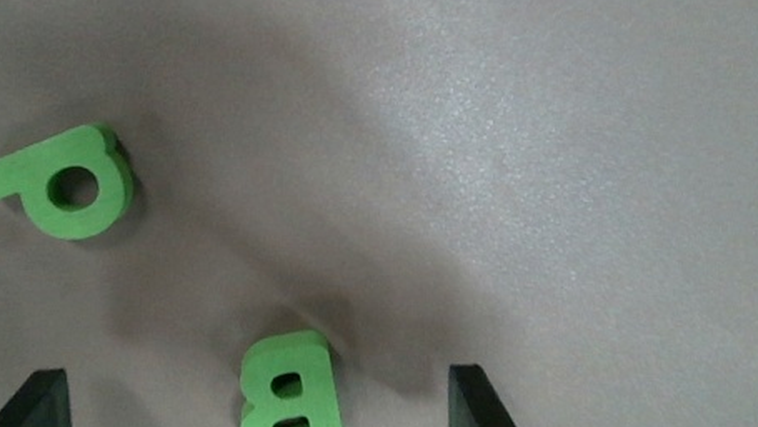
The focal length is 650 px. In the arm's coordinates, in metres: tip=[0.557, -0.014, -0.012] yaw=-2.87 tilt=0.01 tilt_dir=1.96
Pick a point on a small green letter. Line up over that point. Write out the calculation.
Small green letter: pixel (290, 417)
Going straight down, the gripper lands at: (260, 379)
Error right in the image ≈ 0.007 m
Error up in the image ≈ -0.004 m
Image right, in the arm's axes = (cos(yaw), sin(yaw)) = (cos(-2.87), sin(-2.87)) = (-0.963, -0.268)
Image up, in the arm's axes = (-sin(yaw), cos(yaw)) = (0.268, -0.963)
Move = error right · image right + error up · image up = 0.007 · (-0.963, -0.268) + (-0.004) · (0.268, -0.963) = (-0.008, 0.002) m
New position = tip + move = (0.557, -0.014) + (-0.008, 0.002) = (0.549, -0.012) m
Distance to move = √((-0.008)² + 0.002²) = 0.008 m
Already lined up (within 0.02 m)? 0.008 < 0.02, so yes
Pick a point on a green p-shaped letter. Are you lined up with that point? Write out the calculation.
Green p-shaped letter: pixel (27, 174)
Going straight down, the gripper lands at: (260, 379)
Error right in the image ≈ -0.051 m
Error up in the image ≈ 0.056 m
Image right, in the arm's axes = (cos(yaw), sin(yaw)) = (cos(-2.87), sin(-2.87)) = (-0.963, -0.268)
Image up, in the arm's axes = (-sin(yaw), cos(yaw)) = (0.268, -0.963)
Move = error right · image right + error up · image up = -0.051 · (-0.963, -0.268) + 0.056 · (0.268, -0.963) = (0.064, -0.040) m
New position = tip + move = (0.557, -0.014) + (0.064, -0.040) = (0.621, -0.054) m
Distance to move = √(0.064² + (-0.040)²) = 0.075 m
Lined up (within 0.02 m)? 0.075 ≥ 0.02, so no
